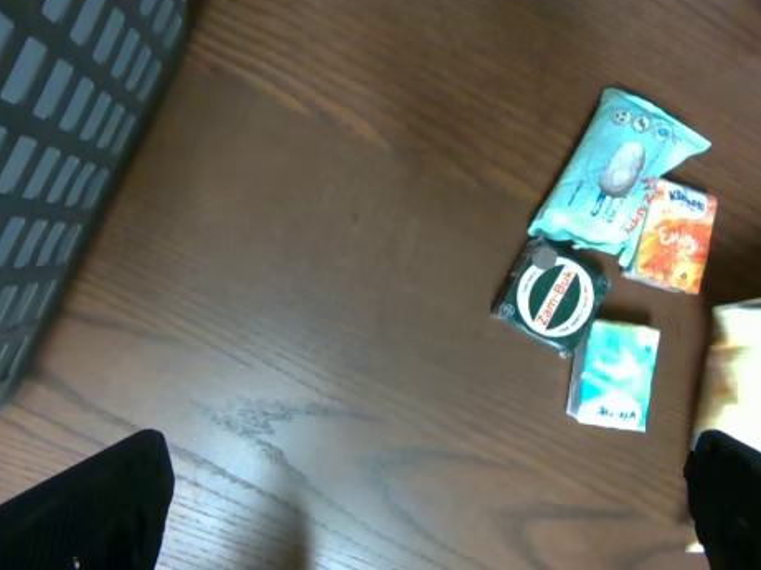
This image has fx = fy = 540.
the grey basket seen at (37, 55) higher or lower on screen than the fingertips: higher
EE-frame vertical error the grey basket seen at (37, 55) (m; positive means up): +0.06
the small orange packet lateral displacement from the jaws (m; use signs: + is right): +0.17
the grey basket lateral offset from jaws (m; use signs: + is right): -0.15
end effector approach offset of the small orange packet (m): 0.27
